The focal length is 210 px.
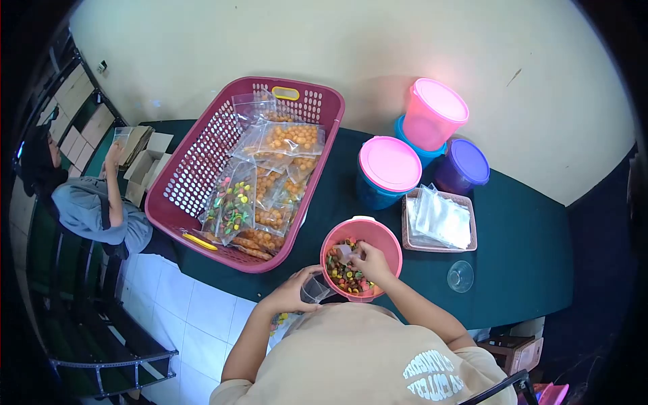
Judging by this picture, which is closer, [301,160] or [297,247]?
[301,160]

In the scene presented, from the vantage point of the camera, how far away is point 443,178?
0.808 m

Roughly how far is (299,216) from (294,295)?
173 millimetres

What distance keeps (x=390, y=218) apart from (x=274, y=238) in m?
0.439

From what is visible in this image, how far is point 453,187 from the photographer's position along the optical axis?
2.520ft

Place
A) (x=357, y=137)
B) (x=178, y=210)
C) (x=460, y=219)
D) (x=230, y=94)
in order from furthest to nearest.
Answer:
1. (x=357, y=137)
2. (x=460, y=219)
3. (x=230, y=94)
4. (x=178, y=210)

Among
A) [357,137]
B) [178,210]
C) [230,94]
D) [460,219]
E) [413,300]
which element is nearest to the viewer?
[413,300]

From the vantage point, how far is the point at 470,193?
774mm

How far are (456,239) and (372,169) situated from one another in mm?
426

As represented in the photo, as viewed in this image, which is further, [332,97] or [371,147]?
[371,147]

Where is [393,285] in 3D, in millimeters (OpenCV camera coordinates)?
(146, 176, 418)

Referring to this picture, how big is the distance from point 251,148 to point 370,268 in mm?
511

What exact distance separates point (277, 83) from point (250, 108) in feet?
0.517

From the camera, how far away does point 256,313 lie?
0.384 meters

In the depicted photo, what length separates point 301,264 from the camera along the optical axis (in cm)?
66.7

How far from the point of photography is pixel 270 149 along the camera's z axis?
0.618 meters

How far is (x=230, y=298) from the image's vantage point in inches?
50.76

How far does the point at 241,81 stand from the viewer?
1.884 feet

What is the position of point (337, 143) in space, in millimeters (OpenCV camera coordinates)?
(41, -258, 834)

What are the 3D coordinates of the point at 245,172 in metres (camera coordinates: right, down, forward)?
(-0.283, -0.115, 0.665)

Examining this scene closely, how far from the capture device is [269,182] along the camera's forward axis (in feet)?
2.168

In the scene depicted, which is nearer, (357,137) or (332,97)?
(332,97)

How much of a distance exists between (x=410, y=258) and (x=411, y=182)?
0.297 metres
